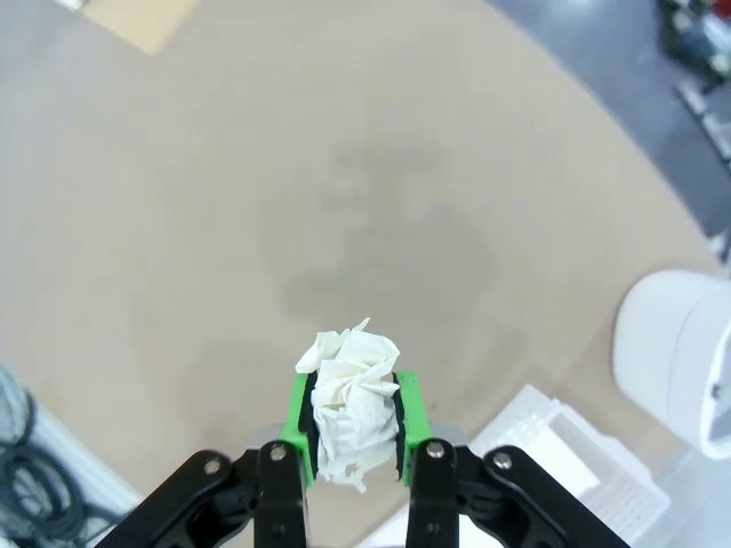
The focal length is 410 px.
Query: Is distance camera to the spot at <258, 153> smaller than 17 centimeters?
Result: no
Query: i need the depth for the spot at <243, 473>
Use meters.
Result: I'd estimate 0.095 meters.
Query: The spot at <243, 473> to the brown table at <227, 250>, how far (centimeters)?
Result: I get 25.6 centimeters.
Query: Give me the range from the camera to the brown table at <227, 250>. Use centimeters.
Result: It's roughly 32.6 centimeters from the lens.
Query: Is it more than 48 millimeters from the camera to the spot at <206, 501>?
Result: yes
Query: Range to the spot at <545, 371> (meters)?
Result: 0.343 meters, roughly.
